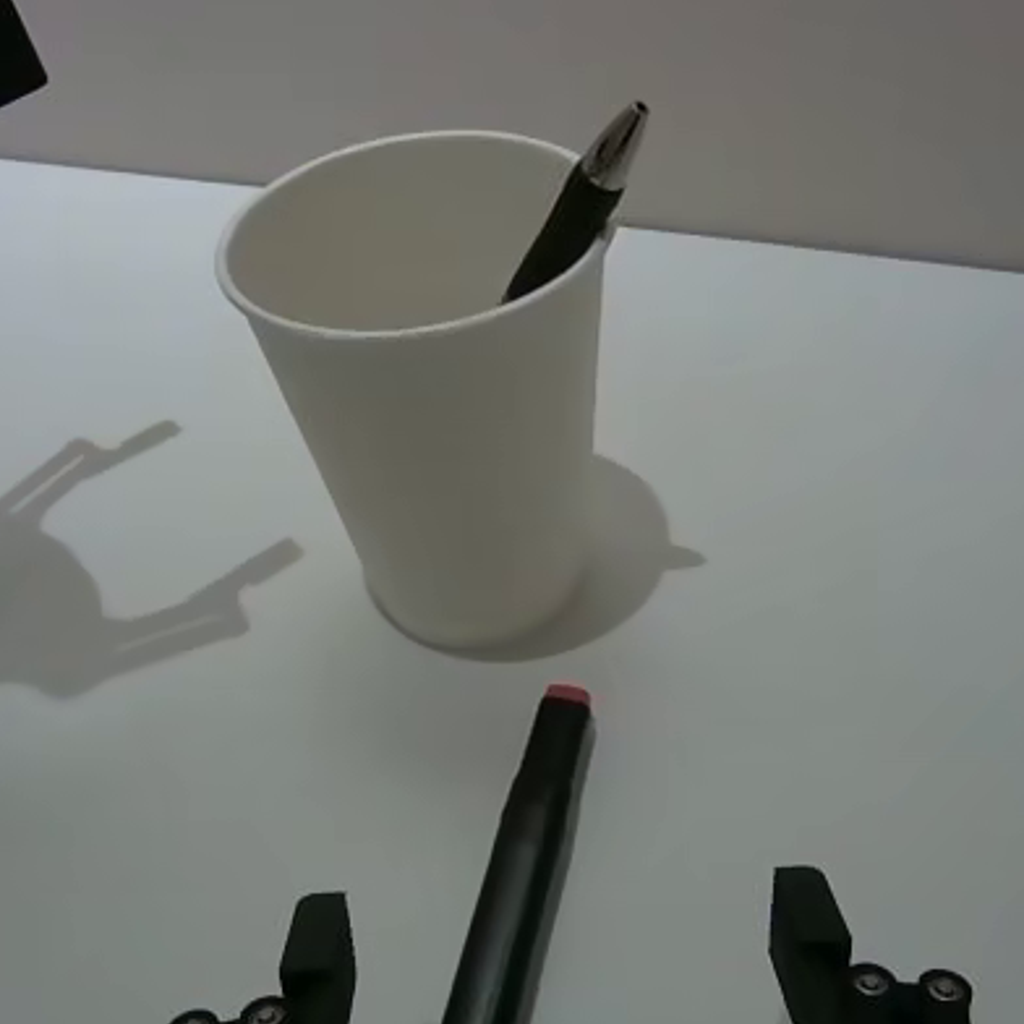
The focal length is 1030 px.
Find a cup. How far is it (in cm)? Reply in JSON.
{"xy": [442, 403], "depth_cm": 21.8}
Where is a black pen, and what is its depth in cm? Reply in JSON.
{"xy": [591, 192], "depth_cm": 20.3}
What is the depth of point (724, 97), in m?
0.382
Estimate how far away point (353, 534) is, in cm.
27.7
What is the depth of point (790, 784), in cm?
25.9
